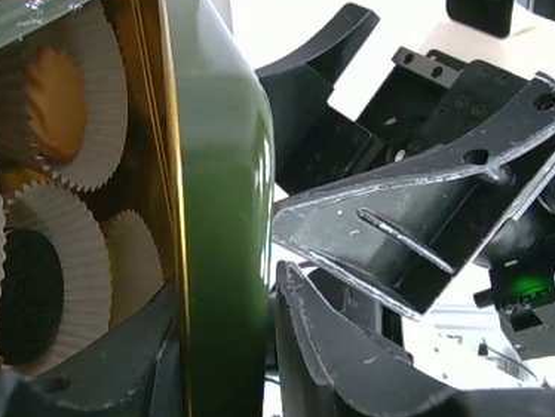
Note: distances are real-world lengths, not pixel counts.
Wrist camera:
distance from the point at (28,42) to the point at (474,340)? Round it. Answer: 87 centimetres.
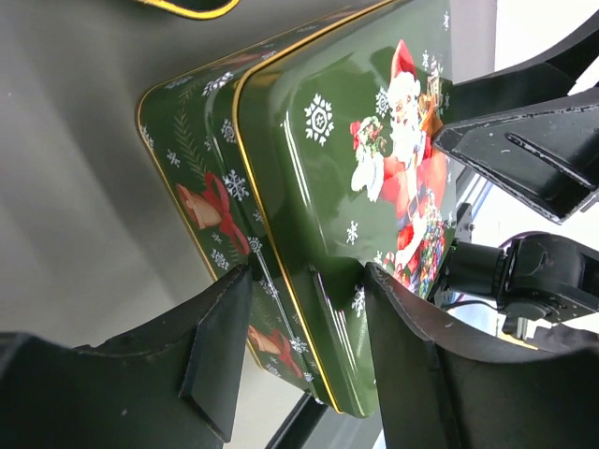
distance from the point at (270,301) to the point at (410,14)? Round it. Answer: 14 centimetres.
